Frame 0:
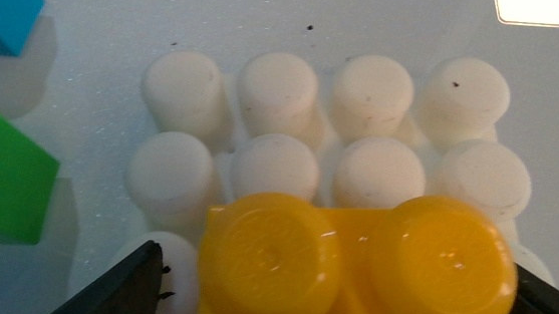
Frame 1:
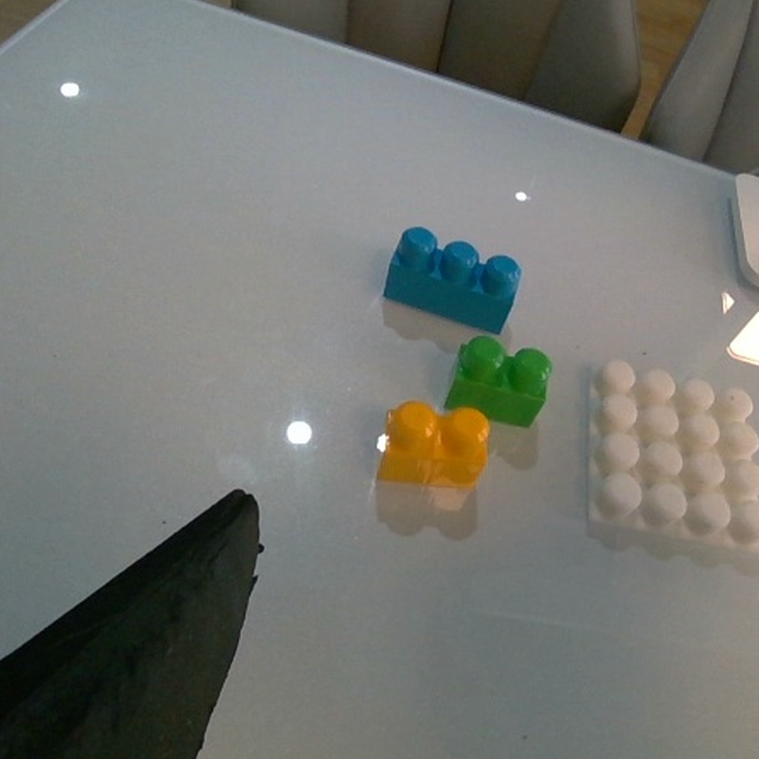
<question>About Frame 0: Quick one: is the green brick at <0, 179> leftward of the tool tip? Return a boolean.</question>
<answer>true</answer>
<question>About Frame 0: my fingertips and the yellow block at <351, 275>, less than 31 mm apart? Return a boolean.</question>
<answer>true</answer>
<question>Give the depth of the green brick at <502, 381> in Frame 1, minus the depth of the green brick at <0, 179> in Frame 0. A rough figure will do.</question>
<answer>336 mm</answer>
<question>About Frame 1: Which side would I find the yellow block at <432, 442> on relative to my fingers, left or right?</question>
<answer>left</answer>
